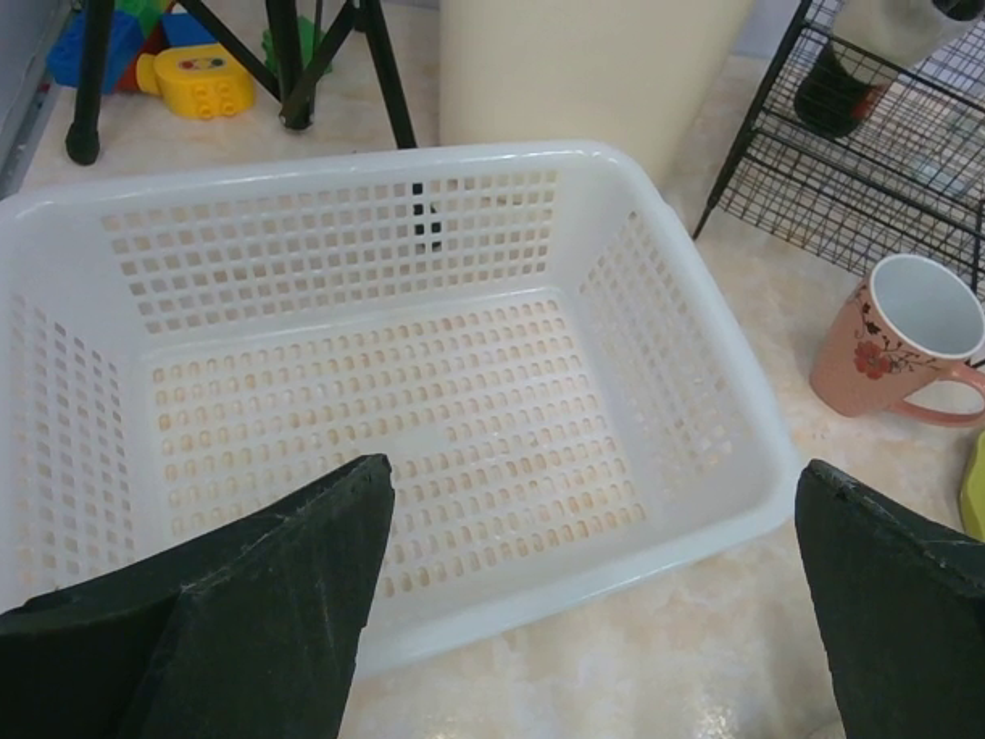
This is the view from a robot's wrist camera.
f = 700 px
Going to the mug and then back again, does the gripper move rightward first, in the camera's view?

Yes

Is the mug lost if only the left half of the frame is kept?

Yes

